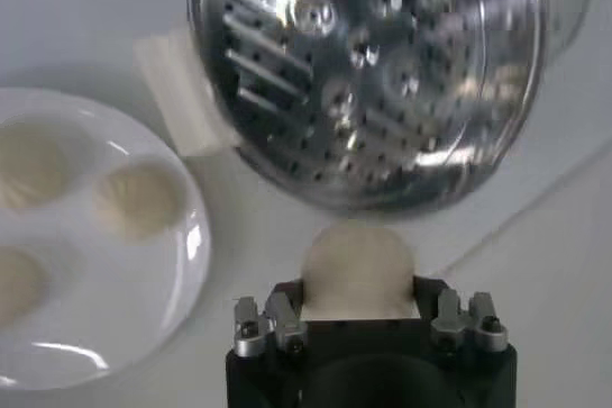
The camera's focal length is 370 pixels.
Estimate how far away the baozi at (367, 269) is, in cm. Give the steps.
Real span: about 7.0 cm
Opposite edges: (302, 269), (414, 269)
Apparent span = 414 - 302 = 112 px
Depth = focal length * real span / apparent span = 370 * 7.0 / 112 = 23.1 cm
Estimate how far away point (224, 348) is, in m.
0.505
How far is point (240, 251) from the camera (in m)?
0.491
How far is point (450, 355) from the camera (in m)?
0.142
